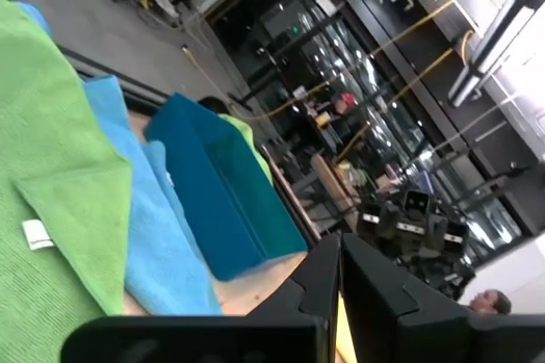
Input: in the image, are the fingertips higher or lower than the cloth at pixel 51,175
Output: Lower
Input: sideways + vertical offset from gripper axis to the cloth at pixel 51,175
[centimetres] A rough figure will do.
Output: Left 21cm; down 2cm
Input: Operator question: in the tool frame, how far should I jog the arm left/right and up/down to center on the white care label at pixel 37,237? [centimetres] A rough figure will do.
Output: Left 19cm; down 5cm
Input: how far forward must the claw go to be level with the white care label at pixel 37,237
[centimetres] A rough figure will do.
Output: About 10cm
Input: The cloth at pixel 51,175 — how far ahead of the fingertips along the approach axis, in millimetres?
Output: About 148mm
